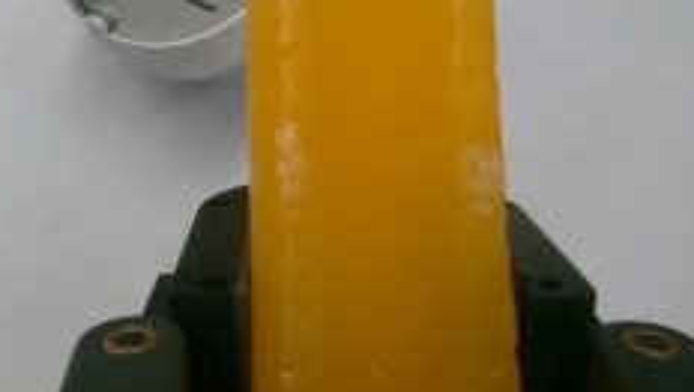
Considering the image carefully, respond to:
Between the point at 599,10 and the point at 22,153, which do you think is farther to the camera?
the point at 599,10

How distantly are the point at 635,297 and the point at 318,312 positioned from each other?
20.2cm

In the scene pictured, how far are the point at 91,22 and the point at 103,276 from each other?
0.090 metres

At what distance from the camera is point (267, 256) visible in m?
0.081

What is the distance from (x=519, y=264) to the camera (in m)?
0.087

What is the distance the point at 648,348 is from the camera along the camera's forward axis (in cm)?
7.5

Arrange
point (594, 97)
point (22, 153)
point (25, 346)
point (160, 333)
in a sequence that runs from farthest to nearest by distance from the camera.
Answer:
point (594, 97) → point (22, 153) → point (25, 346) → point (160, 333)

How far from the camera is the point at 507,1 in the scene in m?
0.285

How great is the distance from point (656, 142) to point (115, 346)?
0.814 ft

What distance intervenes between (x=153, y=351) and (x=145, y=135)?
0.652 feet

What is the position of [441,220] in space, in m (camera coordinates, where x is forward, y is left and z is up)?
(0.082, -0.012, -0.003)

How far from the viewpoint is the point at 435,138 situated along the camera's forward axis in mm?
85

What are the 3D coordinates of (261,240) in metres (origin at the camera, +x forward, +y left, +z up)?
(0.082, 0.011, -0.006)

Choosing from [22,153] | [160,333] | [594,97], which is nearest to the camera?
[160,333]

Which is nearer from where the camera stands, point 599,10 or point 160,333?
point 160,333

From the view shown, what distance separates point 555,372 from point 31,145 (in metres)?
0.232

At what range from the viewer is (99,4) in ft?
0.742

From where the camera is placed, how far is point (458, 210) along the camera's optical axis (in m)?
0.082

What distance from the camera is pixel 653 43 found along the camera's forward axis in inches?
11.12

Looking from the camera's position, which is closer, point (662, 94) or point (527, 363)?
point (527, 363)

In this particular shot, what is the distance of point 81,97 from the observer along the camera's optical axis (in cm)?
26.1

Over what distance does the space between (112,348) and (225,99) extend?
200mm

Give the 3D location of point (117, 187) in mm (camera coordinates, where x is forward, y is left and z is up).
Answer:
(249, 89, 3)
